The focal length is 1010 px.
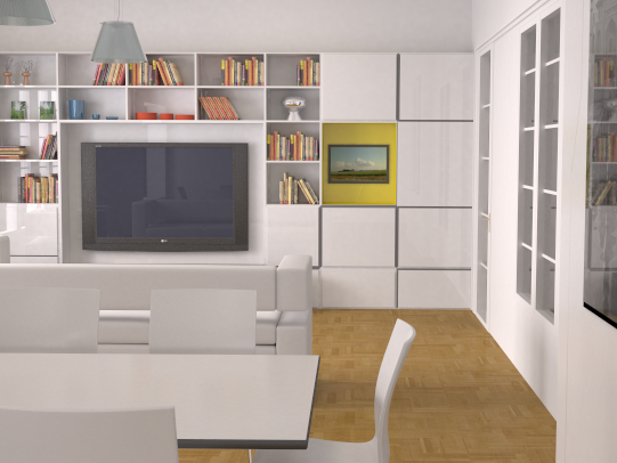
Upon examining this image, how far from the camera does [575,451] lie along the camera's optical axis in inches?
180

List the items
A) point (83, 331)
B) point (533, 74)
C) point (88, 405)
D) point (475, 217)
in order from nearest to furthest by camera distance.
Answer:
1. point (88, 405)
2. point (83, 331)
3. point (533, 74)
4. point (475, 217)

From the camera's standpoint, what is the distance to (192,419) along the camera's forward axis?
315cm

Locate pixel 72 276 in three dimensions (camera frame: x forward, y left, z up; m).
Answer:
(6.07, 1.41, -0.27)

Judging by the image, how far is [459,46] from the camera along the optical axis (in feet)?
32.8

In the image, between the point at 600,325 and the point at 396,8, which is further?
the point at 396,8

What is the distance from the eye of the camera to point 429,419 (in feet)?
19.2

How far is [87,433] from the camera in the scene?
2.49 m

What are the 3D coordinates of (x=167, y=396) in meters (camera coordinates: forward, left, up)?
(3.44, 0.48, -0.56)

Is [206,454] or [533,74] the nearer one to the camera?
[206,454]

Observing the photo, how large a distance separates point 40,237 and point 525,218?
502 cm

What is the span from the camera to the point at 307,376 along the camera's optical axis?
12.2 feet

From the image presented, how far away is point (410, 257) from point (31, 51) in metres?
4.29

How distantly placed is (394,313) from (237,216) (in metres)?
1.83

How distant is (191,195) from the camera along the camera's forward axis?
10.1 m

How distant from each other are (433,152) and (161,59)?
9.15 feet

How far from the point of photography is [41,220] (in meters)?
9.93

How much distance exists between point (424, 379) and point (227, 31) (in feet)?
15.4

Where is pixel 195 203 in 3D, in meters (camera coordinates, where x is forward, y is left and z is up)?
(10.07, 1.12, 0.28)

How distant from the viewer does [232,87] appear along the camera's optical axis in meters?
9.76

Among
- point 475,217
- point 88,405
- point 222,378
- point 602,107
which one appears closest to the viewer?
point 88,405

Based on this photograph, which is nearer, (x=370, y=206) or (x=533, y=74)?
(x=533, y=74)

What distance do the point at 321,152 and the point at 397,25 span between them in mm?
1503
